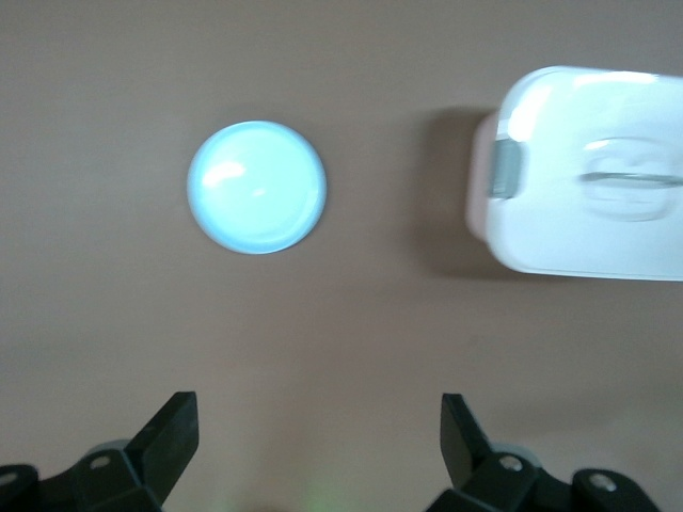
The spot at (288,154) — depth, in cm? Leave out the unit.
59.0
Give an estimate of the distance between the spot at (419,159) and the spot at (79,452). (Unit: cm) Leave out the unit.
70.0
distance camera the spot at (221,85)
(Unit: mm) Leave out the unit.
575
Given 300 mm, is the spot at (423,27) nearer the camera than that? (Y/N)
N.
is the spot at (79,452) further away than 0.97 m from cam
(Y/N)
N.
